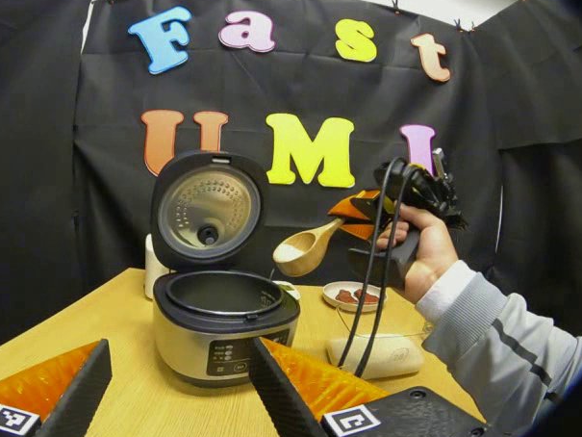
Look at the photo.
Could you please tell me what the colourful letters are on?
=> The colourful letters are on the black cloth backdrop.
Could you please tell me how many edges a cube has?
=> A cube has 12 edges.
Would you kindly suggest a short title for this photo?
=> Wooden spoon beside an open rice cooker
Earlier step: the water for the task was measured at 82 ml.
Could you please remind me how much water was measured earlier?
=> The water was measured at 82 ml.
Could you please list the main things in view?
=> In view are an open rice cooker, a wooden spoon held by a gripper, a hand, a plate with reddish items, a table, and colourful letters on a black backdrop.
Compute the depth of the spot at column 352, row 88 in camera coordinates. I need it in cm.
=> Close to 112.2 cm.
